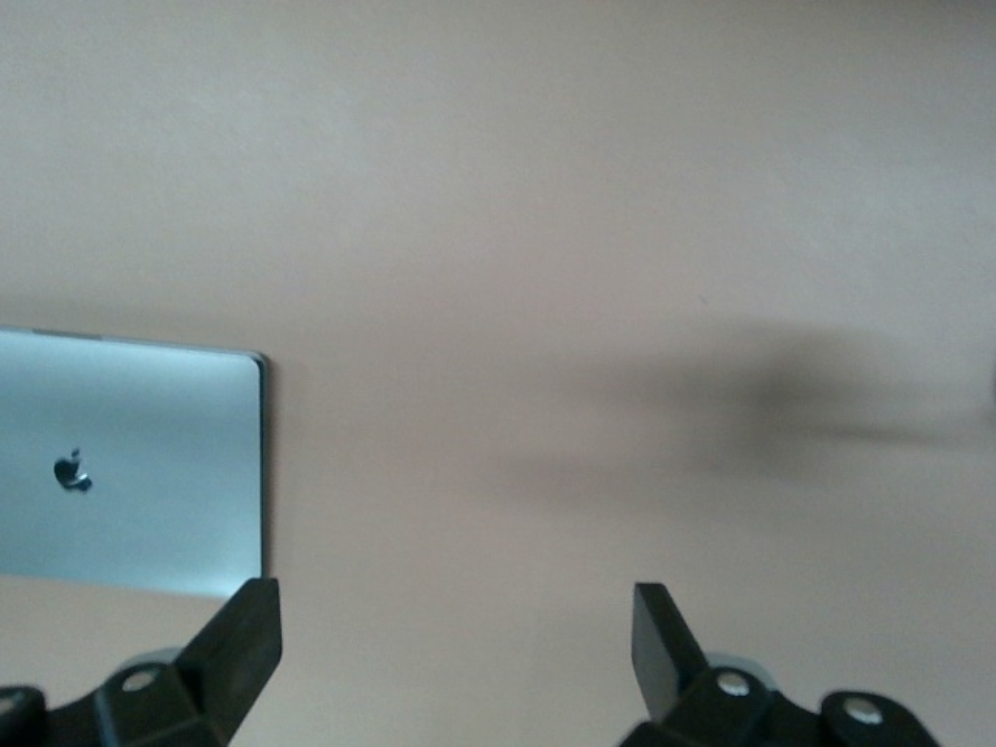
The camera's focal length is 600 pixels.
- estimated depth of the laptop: 18.7 inches
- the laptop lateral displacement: 11.0 inches to the left
